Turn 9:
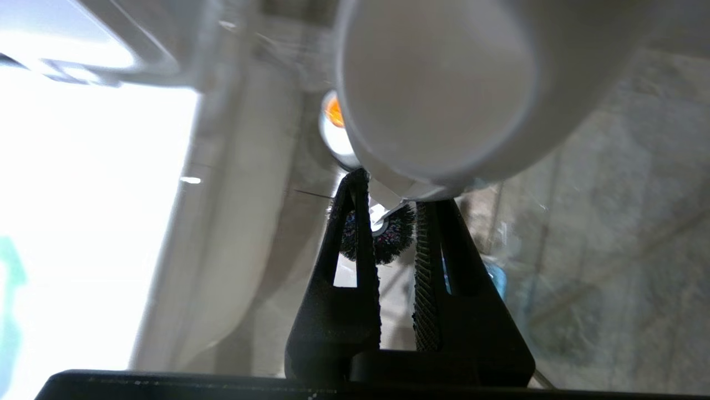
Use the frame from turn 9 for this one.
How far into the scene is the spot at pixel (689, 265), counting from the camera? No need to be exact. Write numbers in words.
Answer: Fifty-eight centimetres
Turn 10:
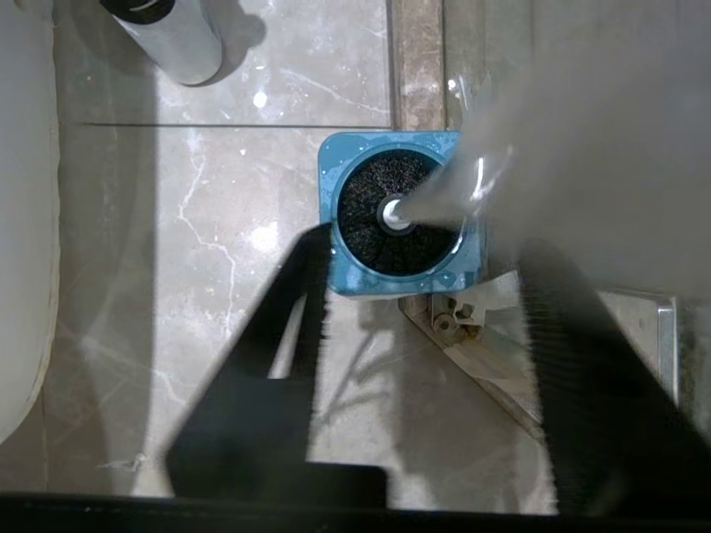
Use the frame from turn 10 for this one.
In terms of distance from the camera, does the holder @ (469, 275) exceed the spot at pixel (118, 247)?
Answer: No
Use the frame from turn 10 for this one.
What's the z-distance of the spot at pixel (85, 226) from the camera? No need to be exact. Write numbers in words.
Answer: Forty-five centimetres
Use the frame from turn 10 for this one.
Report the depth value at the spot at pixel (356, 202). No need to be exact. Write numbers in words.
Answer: Thirty centimetres
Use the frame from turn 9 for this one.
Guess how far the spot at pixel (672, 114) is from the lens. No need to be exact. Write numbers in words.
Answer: Sixty centimetres
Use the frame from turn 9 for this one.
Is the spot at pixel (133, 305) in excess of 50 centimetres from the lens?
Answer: No
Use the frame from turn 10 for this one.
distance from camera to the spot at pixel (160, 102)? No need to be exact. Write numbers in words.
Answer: Forty-five centimetres
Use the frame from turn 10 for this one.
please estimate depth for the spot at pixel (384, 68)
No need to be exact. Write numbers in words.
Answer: Forty-seven centimetres
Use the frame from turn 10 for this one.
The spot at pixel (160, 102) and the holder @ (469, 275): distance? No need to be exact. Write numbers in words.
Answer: Thirty-three centimetres
